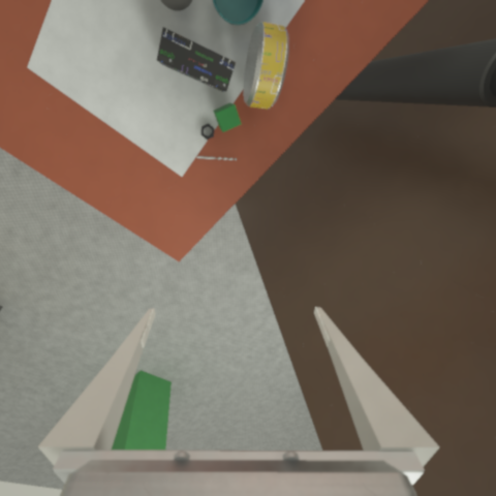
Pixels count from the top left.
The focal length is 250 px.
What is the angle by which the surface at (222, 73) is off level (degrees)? 0
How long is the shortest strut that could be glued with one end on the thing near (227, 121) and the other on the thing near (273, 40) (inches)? 0.6
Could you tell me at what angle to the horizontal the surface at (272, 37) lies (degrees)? 37
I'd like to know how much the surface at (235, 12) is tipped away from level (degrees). 0
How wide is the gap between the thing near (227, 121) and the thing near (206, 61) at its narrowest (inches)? 0.6
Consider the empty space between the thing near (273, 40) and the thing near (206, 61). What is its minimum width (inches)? 0.8
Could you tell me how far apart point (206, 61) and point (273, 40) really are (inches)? 3.0
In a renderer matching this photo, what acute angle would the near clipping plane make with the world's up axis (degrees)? 57
